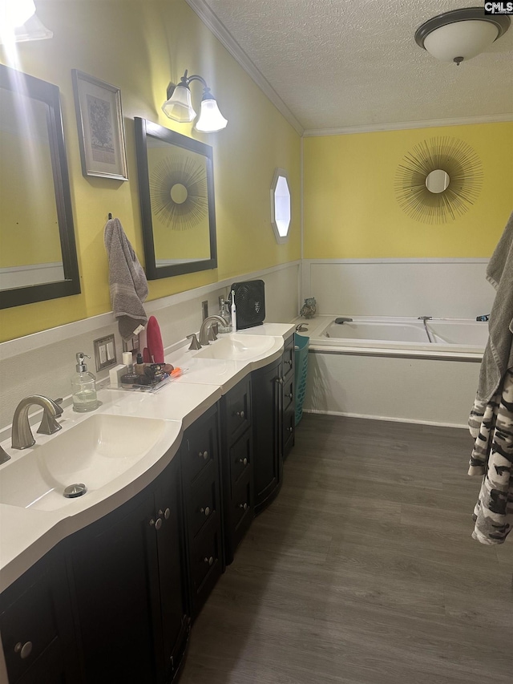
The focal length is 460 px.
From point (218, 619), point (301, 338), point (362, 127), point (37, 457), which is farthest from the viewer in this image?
point (362, 127)

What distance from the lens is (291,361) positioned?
2820 millimetres

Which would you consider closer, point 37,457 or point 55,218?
point 37,457

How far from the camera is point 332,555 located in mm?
2057

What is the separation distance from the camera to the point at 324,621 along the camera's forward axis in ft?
5.62

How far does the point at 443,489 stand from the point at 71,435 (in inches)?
81.2

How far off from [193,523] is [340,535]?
2.98ft

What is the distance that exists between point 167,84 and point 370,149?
289 centimetres

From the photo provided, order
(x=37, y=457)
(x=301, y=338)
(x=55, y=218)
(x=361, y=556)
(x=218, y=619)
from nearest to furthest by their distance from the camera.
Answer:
(x=37, y=457)
(x=55, y=218)
(x=218, y=619)
(x=361, y=556)
(x=301, y=338)

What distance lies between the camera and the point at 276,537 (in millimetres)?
2172

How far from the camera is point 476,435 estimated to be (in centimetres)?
142

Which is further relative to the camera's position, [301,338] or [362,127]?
[362,127]

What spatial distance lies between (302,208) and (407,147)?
112 cm

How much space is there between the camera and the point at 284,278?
4.15 meters

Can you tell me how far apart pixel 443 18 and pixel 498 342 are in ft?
6.19

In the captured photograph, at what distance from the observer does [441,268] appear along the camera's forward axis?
14.6ft

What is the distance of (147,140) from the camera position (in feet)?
6.11

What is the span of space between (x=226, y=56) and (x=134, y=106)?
1068 mm

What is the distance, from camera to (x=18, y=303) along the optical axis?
130cm

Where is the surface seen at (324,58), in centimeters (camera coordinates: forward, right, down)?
(274, 40, -168)

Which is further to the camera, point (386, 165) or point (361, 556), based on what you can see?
point (386, 165)

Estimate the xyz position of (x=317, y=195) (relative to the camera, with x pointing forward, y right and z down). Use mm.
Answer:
(4637, 614, -1468)

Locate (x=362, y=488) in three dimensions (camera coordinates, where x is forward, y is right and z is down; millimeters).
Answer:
(2576, 591, 816)
